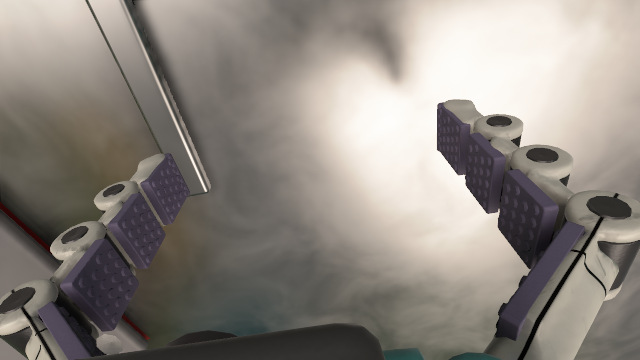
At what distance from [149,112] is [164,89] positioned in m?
0.015

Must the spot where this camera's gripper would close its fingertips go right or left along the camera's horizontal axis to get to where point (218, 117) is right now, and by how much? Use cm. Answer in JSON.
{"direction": "left", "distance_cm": 4.9}

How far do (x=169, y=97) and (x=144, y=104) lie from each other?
0.043 feet

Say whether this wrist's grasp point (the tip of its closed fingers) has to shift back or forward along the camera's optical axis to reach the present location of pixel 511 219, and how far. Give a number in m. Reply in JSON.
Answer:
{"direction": "back", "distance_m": 0.054}

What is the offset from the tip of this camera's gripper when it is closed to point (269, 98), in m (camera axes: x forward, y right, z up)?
(0.029, -0.020, 0.030)

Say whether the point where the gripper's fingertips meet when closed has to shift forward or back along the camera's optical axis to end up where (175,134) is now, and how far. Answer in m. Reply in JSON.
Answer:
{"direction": "forward", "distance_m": 0.030}

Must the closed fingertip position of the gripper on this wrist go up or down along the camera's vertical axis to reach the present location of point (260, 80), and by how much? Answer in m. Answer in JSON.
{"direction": "up", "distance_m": 0.038}

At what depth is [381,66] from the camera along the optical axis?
17.1 cm

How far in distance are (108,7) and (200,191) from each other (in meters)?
0.101

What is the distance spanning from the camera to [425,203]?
221mm

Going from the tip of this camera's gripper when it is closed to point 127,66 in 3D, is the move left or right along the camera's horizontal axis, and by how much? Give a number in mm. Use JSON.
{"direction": "left", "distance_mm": 85}

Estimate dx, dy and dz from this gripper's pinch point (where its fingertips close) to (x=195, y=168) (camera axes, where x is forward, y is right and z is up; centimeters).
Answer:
(4.2, -6.5, -0.7)

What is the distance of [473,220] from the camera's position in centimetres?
23.0

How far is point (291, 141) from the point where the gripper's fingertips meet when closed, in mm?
45

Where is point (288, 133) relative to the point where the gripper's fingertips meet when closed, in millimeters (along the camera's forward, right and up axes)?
(40, -11, 13)

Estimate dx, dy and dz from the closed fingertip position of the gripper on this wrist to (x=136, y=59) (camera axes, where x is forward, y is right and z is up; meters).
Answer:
(0.008, -0.080, 0.044)

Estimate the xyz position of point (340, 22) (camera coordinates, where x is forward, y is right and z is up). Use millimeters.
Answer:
(159, 10, 75)

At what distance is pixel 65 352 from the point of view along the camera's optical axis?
7.0cm

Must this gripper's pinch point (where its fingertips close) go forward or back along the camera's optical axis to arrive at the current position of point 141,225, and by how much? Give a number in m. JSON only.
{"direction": "back", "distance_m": 0.030}

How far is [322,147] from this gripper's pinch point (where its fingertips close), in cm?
4.7
